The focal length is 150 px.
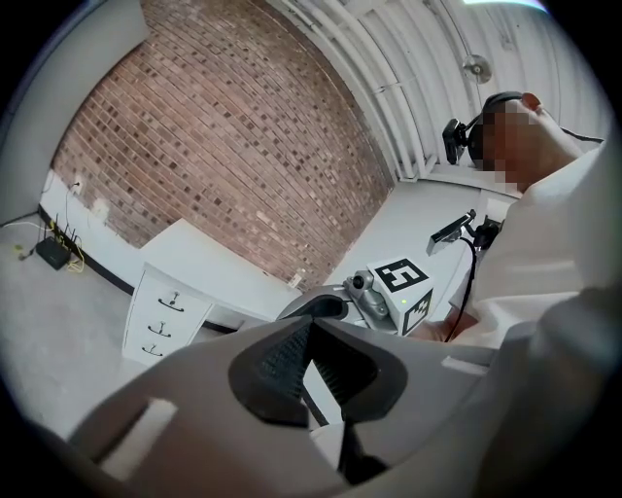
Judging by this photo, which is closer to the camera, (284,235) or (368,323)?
(368,323)

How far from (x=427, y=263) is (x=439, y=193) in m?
0.932

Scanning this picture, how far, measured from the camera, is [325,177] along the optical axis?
48.82 inches

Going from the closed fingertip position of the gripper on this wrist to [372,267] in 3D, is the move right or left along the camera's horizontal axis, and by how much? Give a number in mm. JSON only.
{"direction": "right", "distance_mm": 77}

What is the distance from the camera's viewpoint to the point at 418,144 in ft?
3.503

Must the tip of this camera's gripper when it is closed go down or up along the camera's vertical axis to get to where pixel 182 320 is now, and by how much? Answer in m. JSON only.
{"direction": "down", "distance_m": 0.273}

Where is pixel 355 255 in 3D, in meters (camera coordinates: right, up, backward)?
(0.497, -0.091, -1.642)

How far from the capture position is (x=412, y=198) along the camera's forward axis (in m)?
1.546

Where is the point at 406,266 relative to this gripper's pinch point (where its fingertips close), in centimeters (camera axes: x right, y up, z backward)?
(11.9, 2.8, -6.6)

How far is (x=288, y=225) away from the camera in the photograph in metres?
1.218

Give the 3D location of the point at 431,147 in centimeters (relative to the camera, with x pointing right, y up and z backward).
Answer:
(143.9, 121.1, -127.8)

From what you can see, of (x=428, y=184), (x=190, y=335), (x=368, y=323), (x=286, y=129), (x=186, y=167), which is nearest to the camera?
(x=368, y=323)

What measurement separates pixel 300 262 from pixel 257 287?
62.0cm

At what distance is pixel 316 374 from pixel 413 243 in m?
1.545

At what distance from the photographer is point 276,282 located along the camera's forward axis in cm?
120.7

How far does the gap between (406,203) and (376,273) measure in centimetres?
182.9

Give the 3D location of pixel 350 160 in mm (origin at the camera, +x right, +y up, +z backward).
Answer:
(382, 859, -1314)

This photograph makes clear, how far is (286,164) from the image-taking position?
103.4 centimetres

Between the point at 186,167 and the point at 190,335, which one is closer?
the point at 190,335

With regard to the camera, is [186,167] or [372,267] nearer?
[372,267]

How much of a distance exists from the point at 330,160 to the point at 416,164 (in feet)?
3.817

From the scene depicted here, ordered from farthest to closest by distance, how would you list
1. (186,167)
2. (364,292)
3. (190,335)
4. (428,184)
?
1. (428,184)
2. (186,167)
3. (190,335)
4. (364,292)

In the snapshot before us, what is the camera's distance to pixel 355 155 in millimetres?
1317

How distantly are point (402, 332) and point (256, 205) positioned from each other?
110.6 centimetres

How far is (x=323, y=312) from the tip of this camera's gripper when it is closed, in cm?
9.6

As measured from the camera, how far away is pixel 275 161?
38.81 inches

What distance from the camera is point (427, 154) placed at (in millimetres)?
1391
